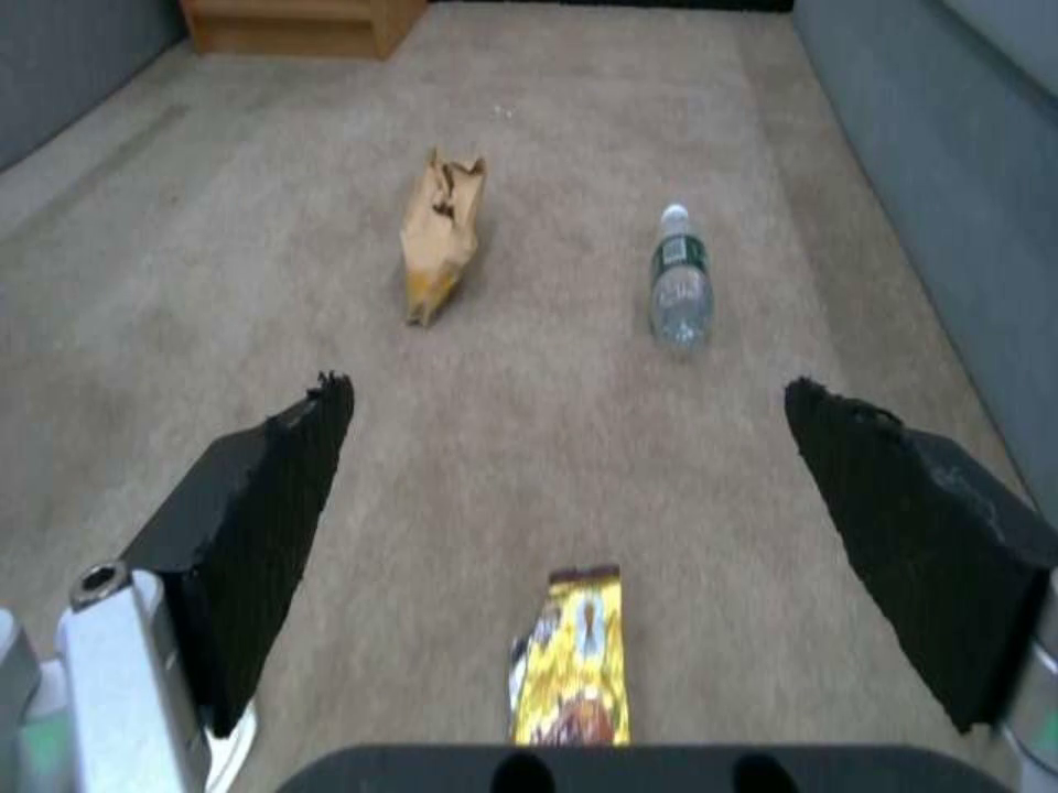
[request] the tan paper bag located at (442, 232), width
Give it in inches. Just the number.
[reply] 3.2
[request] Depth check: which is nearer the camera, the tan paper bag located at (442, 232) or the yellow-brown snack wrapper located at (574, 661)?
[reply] yellow-brown snack wrapper
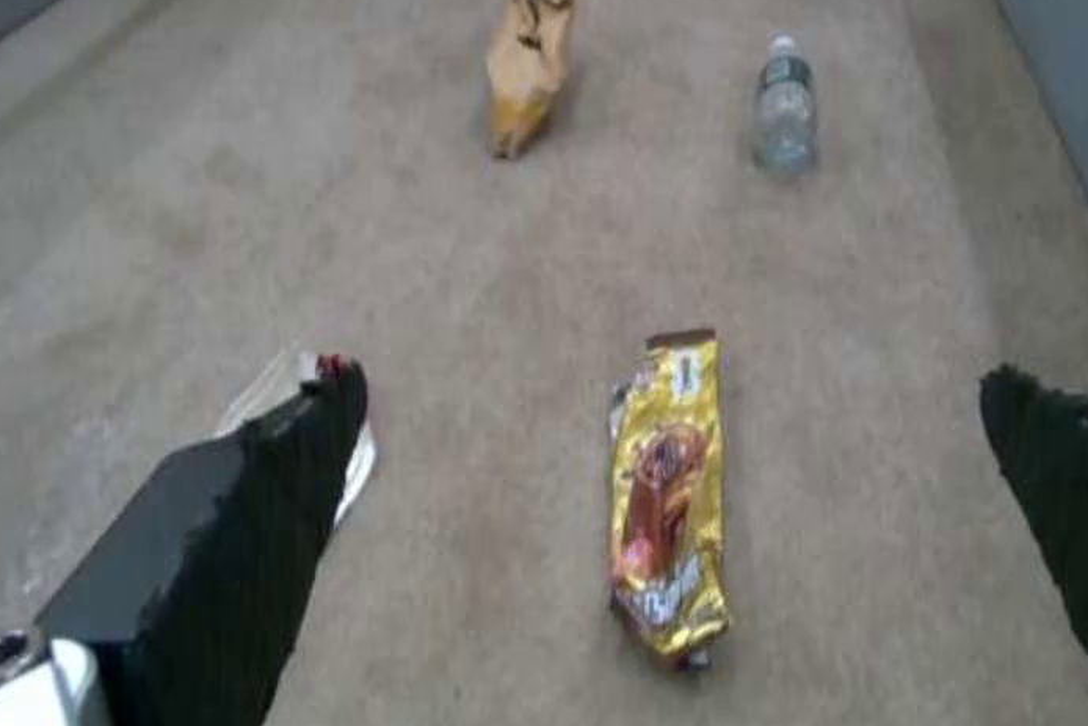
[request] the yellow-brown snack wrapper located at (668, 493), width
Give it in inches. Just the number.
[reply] 2.7
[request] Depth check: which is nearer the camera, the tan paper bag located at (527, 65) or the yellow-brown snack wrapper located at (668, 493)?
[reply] yellow-brown snack wrapper
